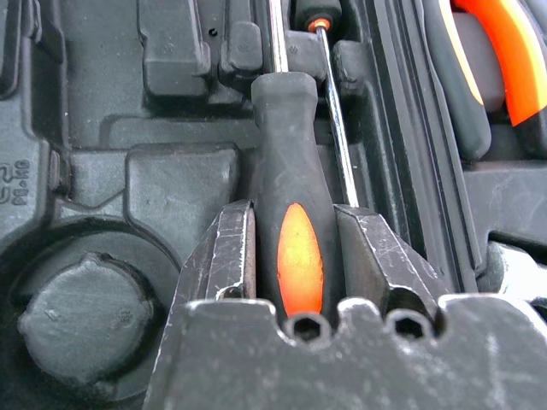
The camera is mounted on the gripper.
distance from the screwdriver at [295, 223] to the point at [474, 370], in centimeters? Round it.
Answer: 5 cm.
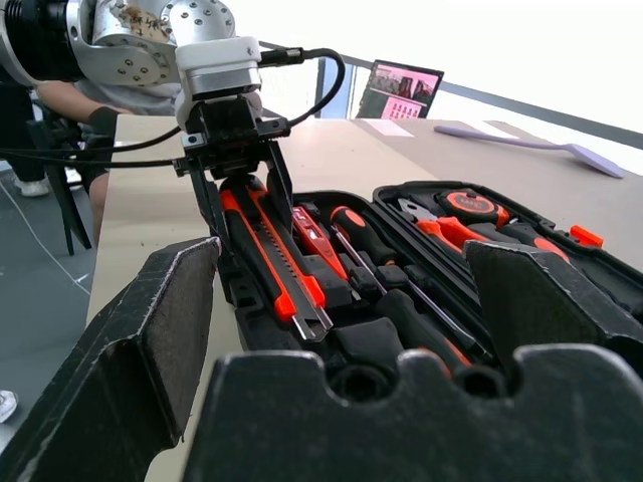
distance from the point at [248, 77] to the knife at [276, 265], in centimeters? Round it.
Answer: 11 cm.
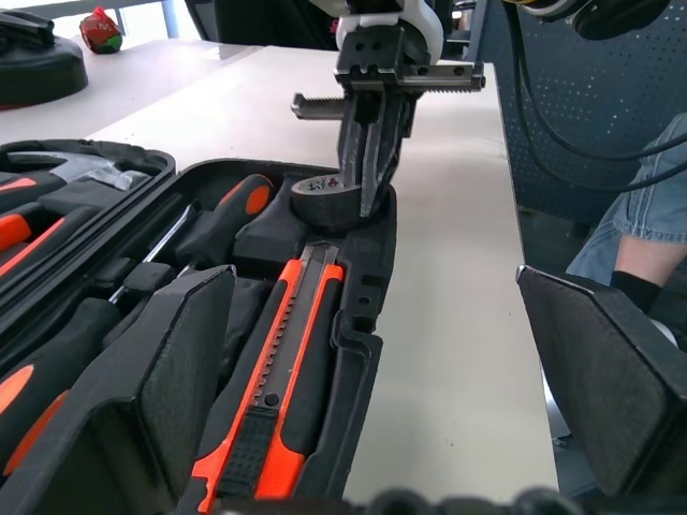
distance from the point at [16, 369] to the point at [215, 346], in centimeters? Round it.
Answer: 11 cm.
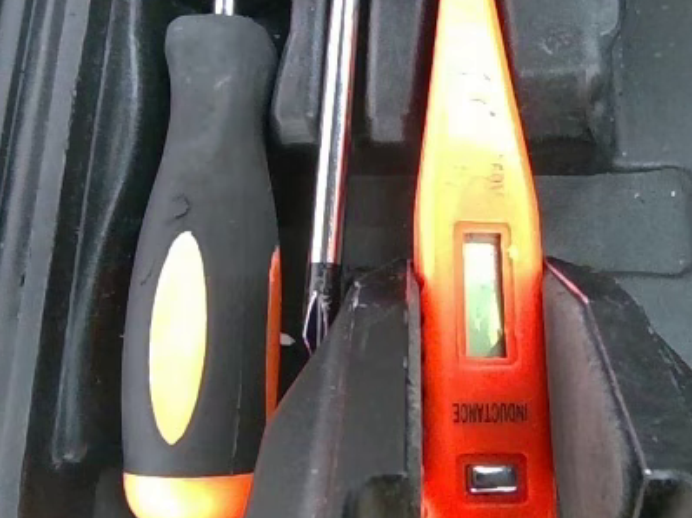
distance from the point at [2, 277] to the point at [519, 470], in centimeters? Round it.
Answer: 9 cm.
